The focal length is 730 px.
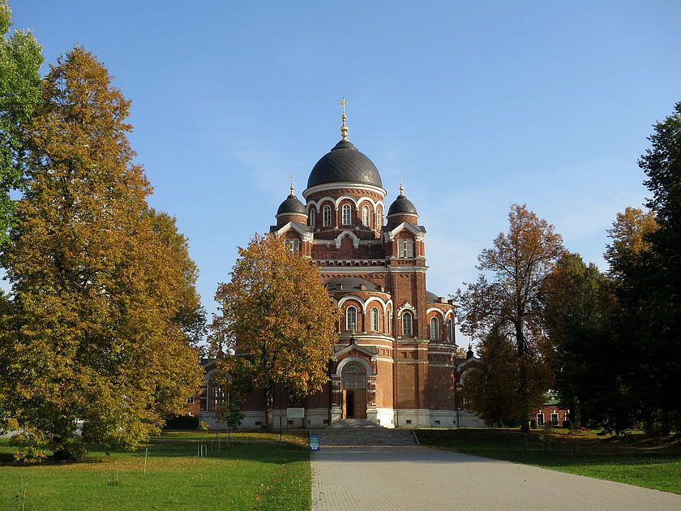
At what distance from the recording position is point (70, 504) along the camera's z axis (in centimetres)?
1485

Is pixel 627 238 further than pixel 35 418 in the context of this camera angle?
Yes

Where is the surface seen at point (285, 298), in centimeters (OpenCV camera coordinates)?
(-319, 248, 4225)

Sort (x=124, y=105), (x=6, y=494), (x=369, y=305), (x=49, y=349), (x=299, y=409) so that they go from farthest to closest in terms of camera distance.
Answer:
(x=369, y=305)
(x=299, y=409)
(x=124, y=105)
(x=49, y=349)
(x=6, y=494)

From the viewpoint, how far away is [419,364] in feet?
170

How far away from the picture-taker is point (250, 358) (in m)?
51.2

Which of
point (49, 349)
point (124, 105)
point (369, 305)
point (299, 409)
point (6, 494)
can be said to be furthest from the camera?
point (369, 305)

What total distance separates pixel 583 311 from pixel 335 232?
19587 mm

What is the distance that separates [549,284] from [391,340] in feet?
48.7

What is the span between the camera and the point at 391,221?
2176 inches

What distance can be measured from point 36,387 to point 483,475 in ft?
46.4

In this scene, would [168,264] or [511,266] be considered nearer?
[168,264]

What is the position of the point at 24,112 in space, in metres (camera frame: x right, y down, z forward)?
(-10.82, -4.90, 24.88)

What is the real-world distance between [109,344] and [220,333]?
1725 centimetres

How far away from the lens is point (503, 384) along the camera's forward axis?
3794 cm

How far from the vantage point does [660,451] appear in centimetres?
3102

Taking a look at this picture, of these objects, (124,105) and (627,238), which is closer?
(124,105)

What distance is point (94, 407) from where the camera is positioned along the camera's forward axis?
78.5 ft

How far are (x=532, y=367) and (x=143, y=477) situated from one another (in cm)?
2395

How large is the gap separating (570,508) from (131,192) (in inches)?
749

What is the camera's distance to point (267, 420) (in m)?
43.6

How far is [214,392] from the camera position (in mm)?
53219

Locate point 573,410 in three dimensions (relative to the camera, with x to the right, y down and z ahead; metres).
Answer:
(13.86, 9.18, 43.16)
